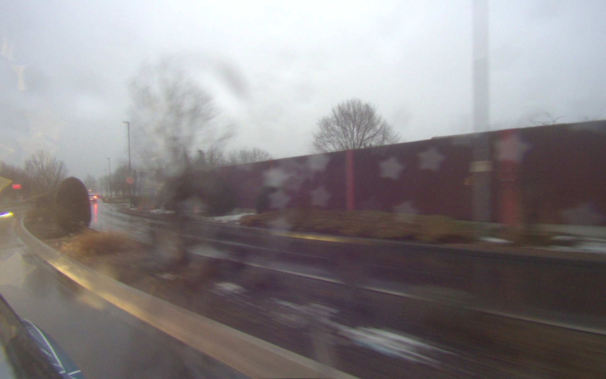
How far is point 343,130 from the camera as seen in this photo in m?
42.6

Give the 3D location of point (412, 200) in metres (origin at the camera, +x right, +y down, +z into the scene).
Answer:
(4.10, 0.43, 11.35)

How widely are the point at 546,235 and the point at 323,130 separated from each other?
140ft

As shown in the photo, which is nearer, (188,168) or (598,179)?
(188,168)

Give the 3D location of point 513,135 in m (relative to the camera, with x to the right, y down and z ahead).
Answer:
(6.10, -1.46, 8.90)

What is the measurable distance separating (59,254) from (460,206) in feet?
36.6

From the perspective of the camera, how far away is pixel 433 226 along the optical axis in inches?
338

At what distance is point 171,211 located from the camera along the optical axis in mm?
5702

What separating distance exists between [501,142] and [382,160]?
4167 mm

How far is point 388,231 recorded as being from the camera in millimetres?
9043

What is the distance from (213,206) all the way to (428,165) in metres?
8.00

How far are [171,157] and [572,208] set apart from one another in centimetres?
978

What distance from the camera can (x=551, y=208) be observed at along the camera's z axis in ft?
27.4

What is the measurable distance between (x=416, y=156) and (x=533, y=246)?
16.3 ft

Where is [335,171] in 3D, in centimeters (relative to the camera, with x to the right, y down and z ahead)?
(168, -75, 1422)

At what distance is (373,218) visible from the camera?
9.90m

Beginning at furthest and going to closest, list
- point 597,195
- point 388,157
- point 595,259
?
point 388,157 → point 597,195 → point 595,259

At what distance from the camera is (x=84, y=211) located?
1112 cm

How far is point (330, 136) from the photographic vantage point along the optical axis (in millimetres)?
46181

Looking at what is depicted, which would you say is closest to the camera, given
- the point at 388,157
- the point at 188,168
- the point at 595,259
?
the point at 188,168

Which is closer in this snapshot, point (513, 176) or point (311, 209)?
point (513, 176)

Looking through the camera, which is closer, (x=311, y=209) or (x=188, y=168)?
(x=188, y=168)

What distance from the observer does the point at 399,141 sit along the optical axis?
38.2 ft
